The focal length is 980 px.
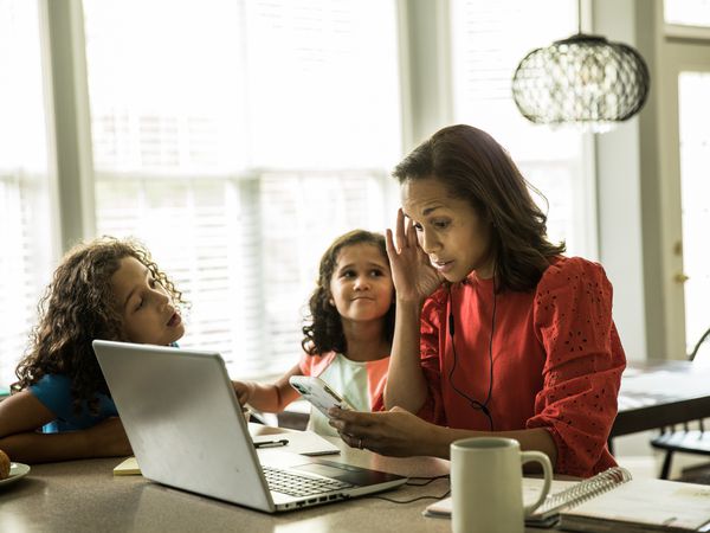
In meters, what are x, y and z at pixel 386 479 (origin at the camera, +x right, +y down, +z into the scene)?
(0.05, 0.35, 1.62)

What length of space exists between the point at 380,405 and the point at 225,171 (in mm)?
1953

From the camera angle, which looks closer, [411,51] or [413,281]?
[413,281]

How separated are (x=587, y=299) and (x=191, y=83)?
2513 millimetres

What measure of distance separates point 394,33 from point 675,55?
150cm

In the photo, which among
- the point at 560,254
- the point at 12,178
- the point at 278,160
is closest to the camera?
the point at 560,254

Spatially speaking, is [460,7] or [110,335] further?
[460,7]

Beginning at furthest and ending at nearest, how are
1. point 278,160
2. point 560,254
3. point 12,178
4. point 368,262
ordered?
point 278,160
point 12,178
point 368,262
point 560,254

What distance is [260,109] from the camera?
13.4ft

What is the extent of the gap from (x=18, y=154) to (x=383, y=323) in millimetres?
1576

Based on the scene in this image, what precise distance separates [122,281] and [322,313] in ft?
2.74

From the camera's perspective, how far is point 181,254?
3.92 meters

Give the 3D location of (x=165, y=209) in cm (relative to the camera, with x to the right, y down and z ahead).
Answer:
(-76, -23, 391)

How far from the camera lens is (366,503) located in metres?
1.51

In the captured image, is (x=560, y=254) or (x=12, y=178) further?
(x=12, y=178)

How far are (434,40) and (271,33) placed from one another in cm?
80

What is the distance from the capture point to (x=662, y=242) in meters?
4.76

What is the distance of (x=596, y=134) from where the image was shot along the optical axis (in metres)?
4.71

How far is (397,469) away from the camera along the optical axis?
174 centimetres

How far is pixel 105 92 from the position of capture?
372 centimetres

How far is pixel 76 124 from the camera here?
3617mm

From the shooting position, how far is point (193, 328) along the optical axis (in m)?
3.96

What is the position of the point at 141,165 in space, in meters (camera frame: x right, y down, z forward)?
(-0.84, -0.40, 3.84)
